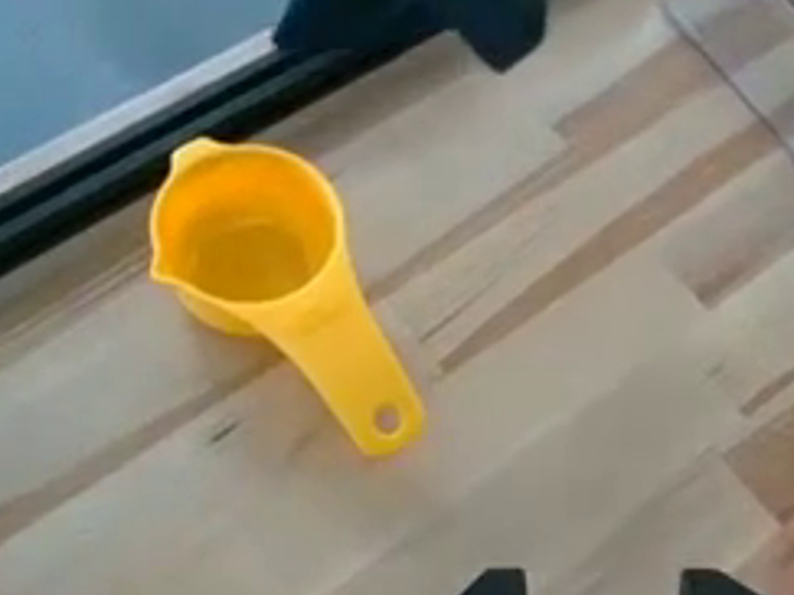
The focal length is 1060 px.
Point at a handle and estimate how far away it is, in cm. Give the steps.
Position in the image: (328, 335)
Endpoints: (303, 305), (416, 436)
Size in the image = √((416 − 303)² + (436 − 305)²) = 173 px
Physical size ≈ 6.4 cm
Distance = focal length × physical size / size in the image = 1060 × 6.4 / 173 = 39.2 cm
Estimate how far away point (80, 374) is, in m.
0.414
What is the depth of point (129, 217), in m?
0.443
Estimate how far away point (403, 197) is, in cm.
46.7
